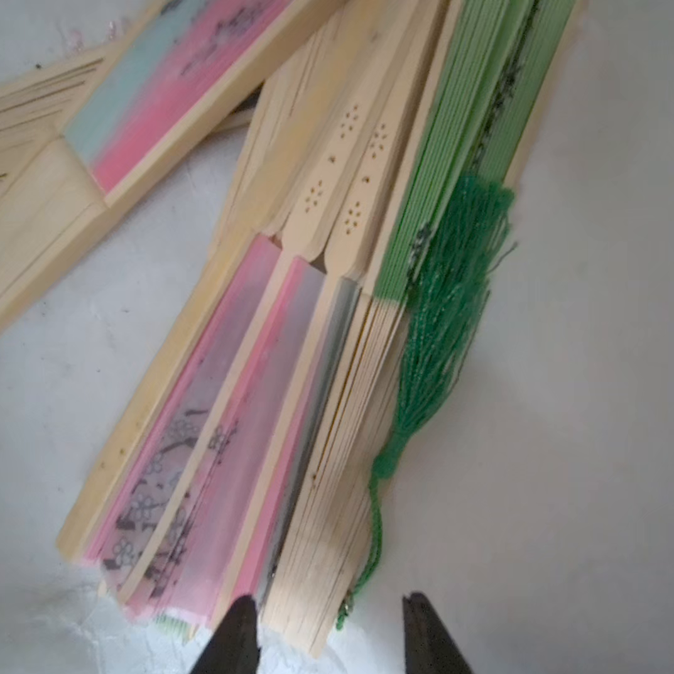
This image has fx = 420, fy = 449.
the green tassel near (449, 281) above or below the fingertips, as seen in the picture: Above
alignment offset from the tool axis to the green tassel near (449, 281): Right: 32 mm, up: 57 mm
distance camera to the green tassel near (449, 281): 119 mm
